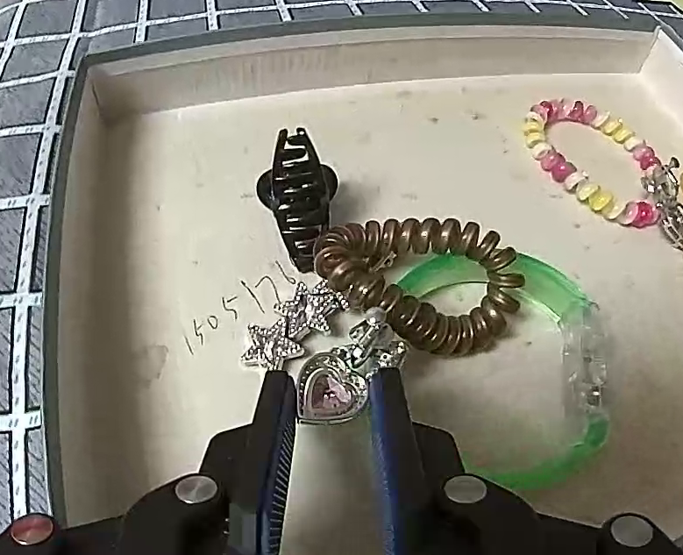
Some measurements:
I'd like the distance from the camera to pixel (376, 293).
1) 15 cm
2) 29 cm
1
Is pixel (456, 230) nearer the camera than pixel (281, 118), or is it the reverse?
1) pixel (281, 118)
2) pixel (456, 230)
2
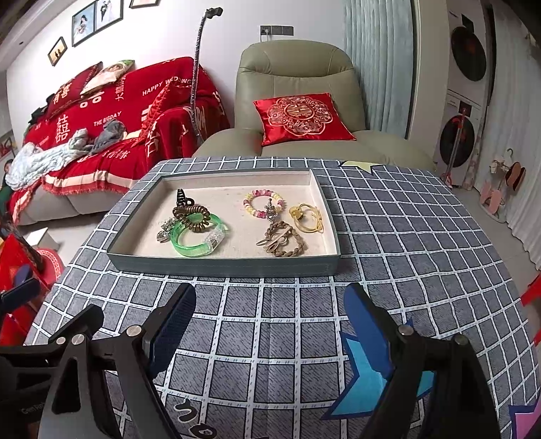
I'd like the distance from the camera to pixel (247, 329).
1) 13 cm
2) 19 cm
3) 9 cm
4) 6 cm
2
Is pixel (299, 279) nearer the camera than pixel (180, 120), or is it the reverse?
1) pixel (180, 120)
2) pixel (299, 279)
2
